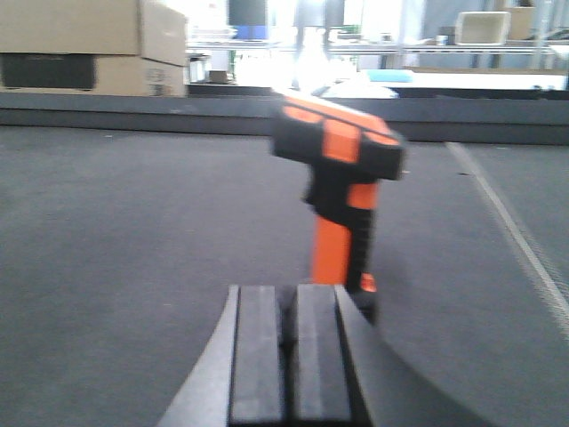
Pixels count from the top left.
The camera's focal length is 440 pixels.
the surface at (284, 258) depth estimate: 463 mm
the surface at (126, 131) z distance from camera: 1044 mm
estimated depth of the surface at (166, 178): 714 mm
lens-to-surface at (95, 297) distance: 402 mm
the surface at (95, 297) to the surface at (126, 131) dist: 717 mm
